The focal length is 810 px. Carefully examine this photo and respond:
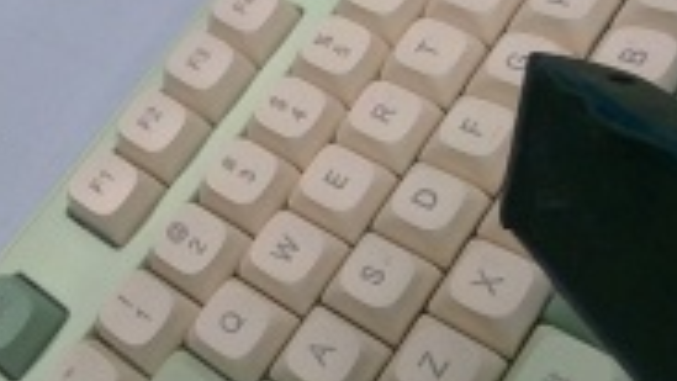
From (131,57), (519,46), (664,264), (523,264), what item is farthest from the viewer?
(131,57)

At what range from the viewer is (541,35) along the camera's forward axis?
0.606 feet

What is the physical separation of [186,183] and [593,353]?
9.1cm

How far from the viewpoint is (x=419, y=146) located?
18.0cm

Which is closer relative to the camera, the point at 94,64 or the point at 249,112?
the point at 249,112

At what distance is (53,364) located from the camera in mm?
170

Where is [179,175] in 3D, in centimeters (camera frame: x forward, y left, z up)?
(18.8, 3.8, 0.3)

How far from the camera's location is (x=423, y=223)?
0.548ft

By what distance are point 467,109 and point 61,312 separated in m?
0.10

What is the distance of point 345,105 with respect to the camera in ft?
0.62

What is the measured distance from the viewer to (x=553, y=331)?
0.15 meters

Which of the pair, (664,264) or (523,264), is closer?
(664,264)

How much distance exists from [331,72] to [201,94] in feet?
0.10

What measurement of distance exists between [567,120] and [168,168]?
0.11 metres

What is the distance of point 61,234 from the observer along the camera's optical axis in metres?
0.19

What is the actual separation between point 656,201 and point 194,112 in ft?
0.41

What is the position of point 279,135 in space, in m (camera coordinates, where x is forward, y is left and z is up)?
(0.181, 0.014, 0.012)

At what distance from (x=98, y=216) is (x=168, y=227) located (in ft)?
0.06

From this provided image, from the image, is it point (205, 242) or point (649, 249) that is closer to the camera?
point (649, 249)

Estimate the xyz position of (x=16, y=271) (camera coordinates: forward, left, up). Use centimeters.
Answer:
(18.4, 7.7, -2.0)

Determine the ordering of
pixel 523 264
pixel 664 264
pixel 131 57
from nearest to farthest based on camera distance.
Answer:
1. pixel 664 264
2. pixel 523 264
3. pixel 131 57

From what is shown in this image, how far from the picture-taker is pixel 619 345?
0.305 feet

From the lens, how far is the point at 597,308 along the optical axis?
9.5cm
